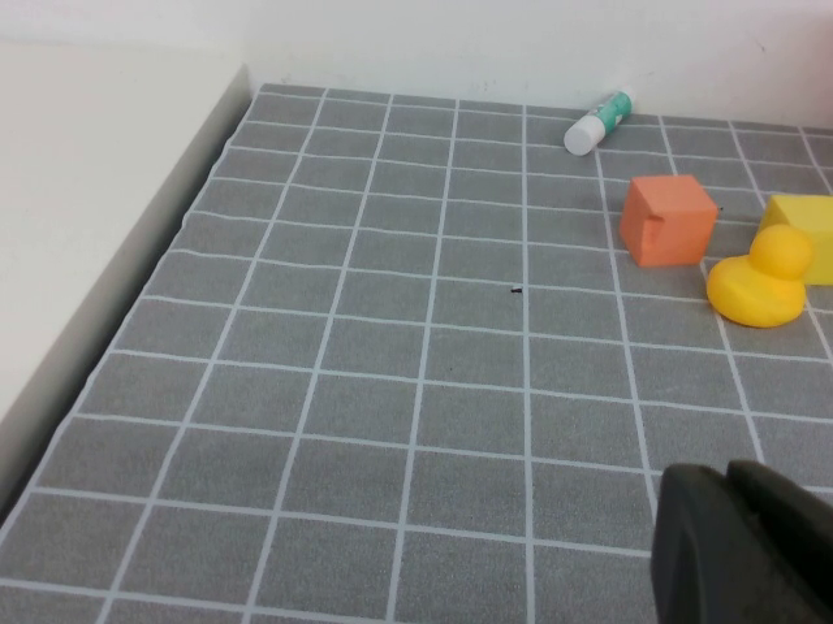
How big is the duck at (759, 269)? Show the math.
True size ≈ 5.0 cm
Endpoints: (750, 325), (766, 228)
Size in pixels = √((766 − 750)² + (325 − 228)²) = 98 px
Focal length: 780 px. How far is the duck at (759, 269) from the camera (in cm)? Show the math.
Depth = focal length × true size ÷ size in pixels = 780 × 5.0 ÷ 98 = 39.8 cm
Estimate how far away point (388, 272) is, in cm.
43.3
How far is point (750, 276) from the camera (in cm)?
39.7
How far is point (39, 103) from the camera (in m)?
0.54
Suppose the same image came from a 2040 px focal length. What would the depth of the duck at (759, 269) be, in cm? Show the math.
Depth = focal length × true size ÷ size in pixels = 2040 × 5.0 ÷ 98 = 104.1 cm
